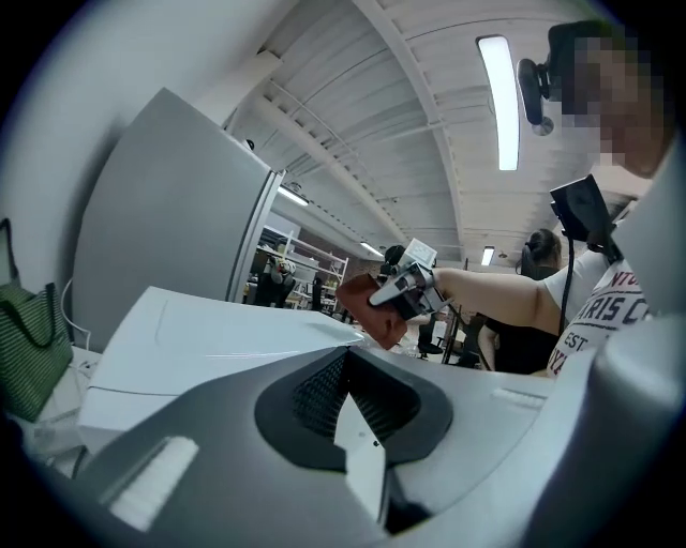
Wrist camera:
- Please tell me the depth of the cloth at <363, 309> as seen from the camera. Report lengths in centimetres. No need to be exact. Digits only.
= 30
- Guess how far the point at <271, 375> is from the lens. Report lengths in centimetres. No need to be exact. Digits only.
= 7
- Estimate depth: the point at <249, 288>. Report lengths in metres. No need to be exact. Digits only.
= 1.88
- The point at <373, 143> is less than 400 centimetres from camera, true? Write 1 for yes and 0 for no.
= 1
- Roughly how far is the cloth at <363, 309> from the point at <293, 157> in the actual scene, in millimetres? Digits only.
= 2892
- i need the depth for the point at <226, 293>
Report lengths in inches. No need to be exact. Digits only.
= 20
